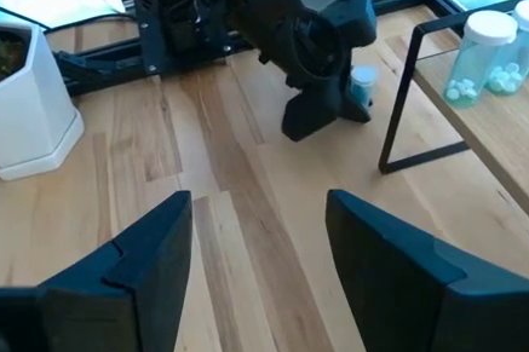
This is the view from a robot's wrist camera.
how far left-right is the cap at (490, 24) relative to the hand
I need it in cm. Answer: 14.6 cm right
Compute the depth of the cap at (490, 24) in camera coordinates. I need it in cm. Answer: about 23.1 cm
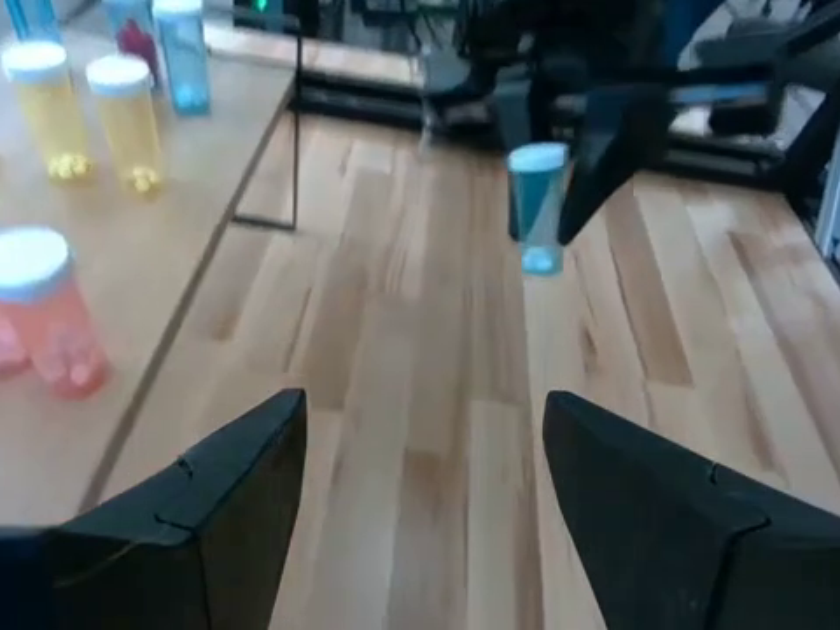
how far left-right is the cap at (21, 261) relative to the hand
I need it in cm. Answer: 12.0 cm left
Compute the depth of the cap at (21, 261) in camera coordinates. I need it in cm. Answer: about 17.0 cm
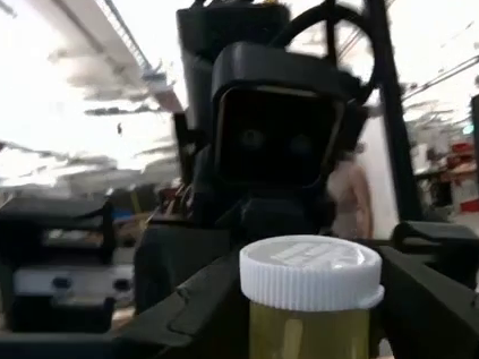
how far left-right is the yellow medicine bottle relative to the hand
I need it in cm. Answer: 0.5 cm left
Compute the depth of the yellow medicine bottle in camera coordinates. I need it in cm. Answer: about 7.0 cm
